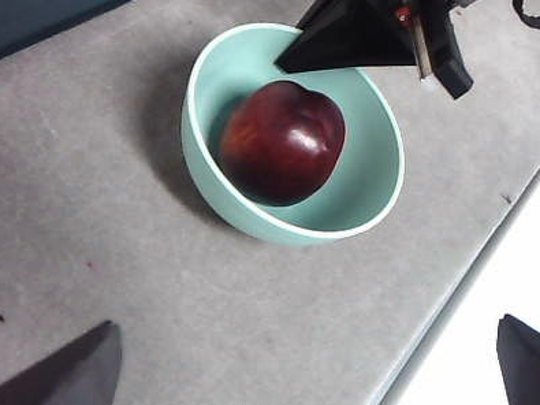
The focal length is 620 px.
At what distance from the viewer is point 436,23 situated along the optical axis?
0.949 ft

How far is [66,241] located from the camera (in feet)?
0.985

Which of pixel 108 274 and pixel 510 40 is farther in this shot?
pixel 510 40

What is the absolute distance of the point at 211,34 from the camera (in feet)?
1.249

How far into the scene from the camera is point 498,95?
46.6cm

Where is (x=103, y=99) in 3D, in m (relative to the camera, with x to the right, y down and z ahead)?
(-0.088, -0.055, 0.336)

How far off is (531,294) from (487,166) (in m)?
0.093

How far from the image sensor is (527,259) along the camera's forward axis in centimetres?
41.3

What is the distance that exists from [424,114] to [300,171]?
15.8 cm

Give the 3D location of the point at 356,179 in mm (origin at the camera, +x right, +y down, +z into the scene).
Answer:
(47, -12, 336)

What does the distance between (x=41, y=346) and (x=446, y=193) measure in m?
0.259

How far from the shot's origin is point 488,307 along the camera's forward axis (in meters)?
0.385

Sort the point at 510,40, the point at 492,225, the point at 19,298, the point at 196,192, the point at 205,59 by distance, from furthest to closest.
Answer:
the point at 510,40
the point at 492,225
the point at 196,192
the point at 205,59
the point at 19,298

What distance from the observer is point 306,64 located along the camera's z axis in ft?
1.124

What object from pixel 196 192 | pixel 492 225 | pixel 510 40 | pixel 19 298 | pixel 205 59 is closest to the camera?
pixel 19 298

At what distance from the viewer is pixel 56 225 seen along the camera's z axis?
302mm

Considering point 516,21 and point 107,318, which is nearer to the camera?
point 107,318

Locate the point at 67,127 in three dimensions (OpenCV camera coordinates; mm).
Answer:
(-102, -38, 322)

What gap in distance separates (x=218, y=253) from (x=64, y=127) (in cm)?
10.0

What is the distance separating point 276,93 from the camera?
0.305 metres

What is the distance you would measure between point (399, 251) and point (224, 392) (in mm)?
137

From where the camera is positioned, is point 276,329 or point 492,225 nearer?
point 276,329

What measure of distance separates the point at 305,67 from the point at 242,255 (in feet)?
0.359
